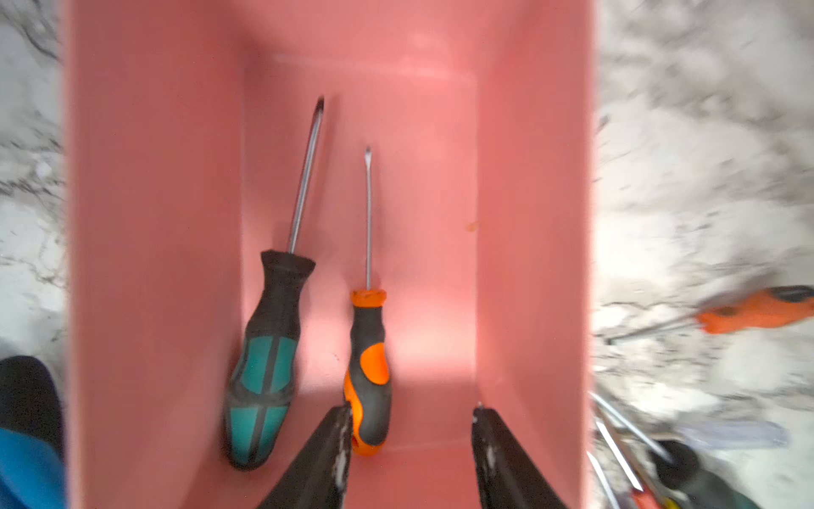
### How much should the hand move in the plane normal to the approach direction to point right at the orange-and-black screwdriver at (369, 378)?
left: 2.1 cm, down: 2.7 cm

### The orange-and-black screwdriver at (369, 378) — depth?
about 14.4 cm

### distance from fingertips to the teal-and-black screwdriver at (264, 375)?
about 7.6 cm

